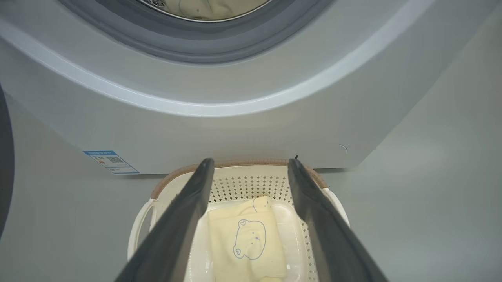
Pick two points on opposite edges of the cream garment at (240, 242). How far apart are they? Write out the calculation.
Real span ≈ 12.8 cm
Endpoints: (211, 246), (279, 238)
Span in the image = sqrt((279 - 211)^2 + (246 - 238)^2) = 68 px
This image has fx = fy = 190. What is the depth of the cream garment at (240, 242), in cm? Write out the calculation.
Depth = focal length * real span / span in the image = 190 * 12.8 / 68 = 35.8 cm
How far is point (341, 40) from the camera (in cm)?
21.3
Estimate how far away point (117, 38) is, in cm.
20.2
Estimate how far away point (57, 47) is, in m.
0.203
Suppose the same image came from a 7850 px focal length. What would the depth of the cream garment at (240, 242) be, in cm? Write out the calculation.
Depth = focal length * real span / span in the image = 7850 * 12.8 / 68 = 1477.6 cm
